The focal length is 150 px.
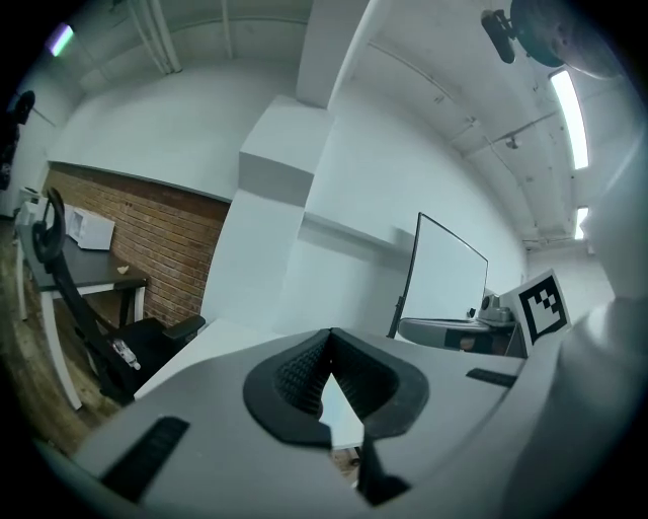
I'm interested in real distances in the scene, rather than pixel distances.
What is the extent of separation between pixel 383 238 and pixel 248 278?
34.02 inches

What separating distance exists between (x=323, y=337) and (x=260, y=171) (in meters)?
0.853

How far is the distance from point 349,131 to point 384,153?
1.064 feet

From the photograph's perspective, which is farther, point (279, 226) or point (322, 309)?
point (322, 309)

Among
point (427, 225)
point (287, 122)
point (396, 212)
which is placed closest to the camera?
point (287, 122)

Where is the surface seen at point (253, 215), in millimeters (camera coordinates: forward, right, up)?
(779, -400, 228)

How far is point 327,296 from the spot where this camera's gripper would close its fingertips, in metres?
0.959

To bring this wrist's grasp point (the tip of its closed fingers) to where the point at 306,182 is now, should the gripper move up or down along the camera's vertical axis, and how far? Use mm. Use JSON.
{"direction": "up", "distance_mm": 436}

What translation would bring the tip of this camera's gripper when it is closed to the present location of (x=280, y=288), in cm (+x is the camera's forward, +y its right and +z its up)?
(68.7, -25.3, -11.8)

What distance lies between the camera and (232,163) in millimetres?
804

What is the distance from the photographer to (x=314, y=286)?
1023mm

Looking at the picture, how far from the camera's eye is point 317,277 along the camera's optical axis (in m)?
1.031

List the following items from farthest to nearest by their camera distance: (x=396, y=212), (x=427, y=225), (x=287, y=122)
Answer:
(x=396, y=212) → (x=427, y=225) → (x=287, y=122)

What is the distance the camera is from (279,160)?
0.669 m

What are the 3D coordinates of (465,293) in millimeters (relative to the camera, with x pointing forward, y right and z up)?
(1027, 1196, -317)

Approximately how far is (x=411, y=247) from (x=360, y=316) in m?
0.641

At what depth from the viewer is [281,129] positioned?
2.220 feet

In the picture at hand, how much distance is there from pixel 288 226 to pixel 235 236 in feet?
0.967

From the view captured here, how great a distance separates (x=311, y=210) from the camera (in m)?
0.882

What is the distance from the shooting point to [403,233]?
3.396ft

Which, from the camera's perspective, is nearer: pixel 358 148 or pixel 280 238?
pixel 280 238

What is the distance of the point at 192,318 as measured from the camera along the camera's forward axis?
0.598 m

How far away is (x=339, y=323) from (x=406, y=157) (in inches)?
58.53

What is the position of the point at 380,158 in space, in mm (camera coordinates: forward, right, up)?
(1033, 419, 764)

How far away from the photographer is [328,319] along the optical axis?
40.78 inches

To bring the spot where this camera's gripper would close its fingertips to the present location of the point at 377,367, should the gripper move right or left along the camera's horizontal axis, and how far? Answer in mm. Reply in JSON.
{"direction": "right", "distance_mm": 17}

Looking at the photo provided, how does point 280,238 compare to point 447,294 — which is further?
point 447,294
